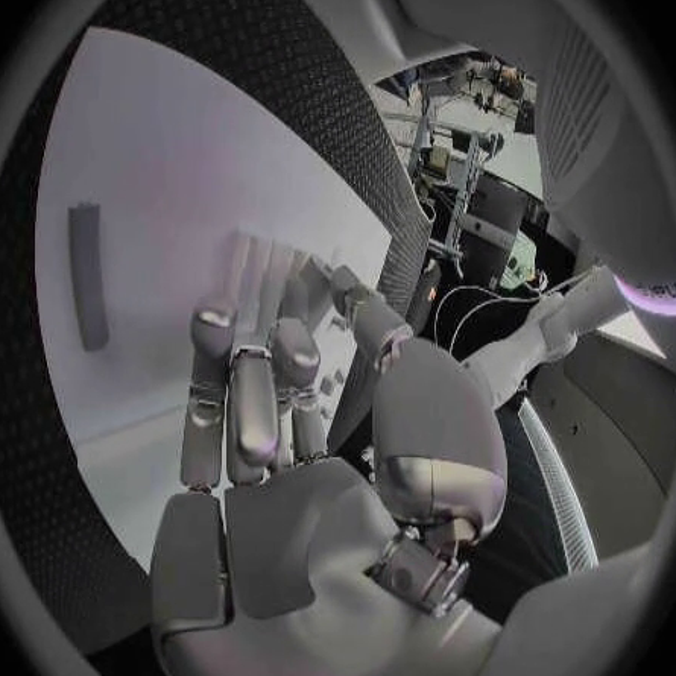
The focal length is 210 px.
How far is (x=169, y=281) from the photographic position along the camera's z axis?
0.086 metres

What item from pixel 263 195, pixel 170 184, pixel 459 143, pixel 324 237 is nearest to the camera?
pixel 170 184

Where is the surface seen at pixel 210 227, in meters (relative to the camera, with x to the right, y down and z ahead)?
(-0.072, -0.052, 0.096)

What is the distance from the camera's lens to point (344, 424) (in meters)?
0.546

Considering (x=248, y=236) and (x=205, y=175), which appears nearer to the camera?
(x=205, y=175)

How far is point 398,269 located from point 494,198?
1.058 metres

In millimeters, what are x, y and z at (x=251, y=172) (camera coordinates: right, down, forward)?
(-52, -83, 103)

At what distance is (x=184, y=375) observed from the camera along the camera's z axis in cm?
11.1

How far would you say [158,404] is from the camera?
0.323 ft

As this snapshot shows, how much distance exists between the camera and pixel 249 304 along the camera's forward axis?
5.45 inches

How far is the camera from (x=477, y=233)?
96.9 cm

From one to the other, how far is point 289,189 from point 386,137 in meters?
0.176

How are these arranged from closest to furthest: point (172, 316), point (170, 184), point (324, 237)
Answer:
point (170, 184)
point (172, 316)
point (324, 237)

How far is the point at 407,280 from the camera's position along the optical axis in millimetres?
545

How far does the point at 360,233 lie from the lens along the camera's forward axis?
0.787 ft

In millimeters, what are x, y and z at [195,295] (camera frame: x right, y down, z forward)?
(-85, -21, 102)

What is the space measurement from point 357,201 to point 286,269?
0.115 m

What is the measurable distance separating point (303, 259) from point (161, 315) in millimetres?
116

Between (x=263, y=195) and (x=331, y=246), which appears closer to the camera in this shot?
(x=263, y=195)

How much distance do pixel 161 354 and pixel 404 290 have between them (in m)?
0.565

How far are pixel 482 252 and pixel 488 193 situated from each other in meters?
0.298

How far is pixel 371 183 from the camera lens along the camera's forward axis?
0.733 ft

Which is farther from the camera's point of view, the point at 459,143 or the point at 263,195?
the point at 459,143
